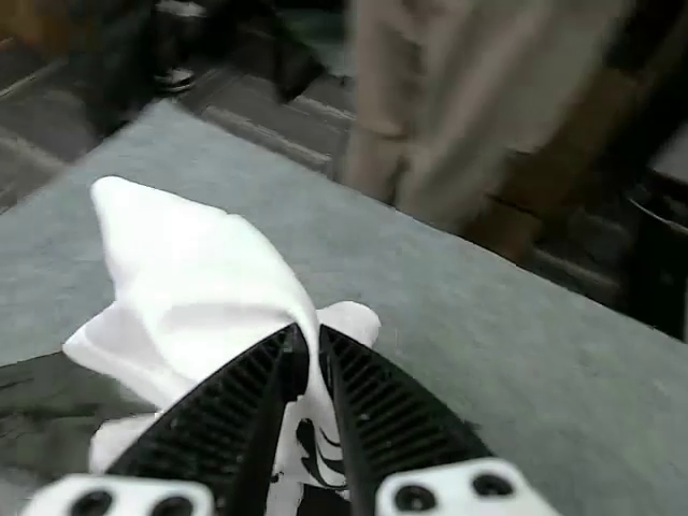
Need depth of the surface at x=267, y=122 from the camera. Answer in inches. A rough figure will do.
Answer:
61 inches
Tell me the distance from the viewpoint to the surface at x=225, y=385. Answer in inches. A rough figure will do.
Answer:
4 inches
Depth estimate for the surface at x=151, y=143, please. Answer in inches. A rough figure will do.
Answer:
22 inches
How far back from the lens is the surface at x=253, y=400 (inches)? A rough figure will do.
Answer:
4 inches
Estimate how far from the lens the surface at x=435, y=493 is. Answer in inches. A rough figure will do.
Answer:
3 inches
At what distance from the camera does the surface at x=26, y=86 appear (inches)? A rough figure will do.
Answer:
63 inches
How much distance separates the camera from the surface at x=226, y=71 (inches)? A rough figure will do.
Answer:
67 inches
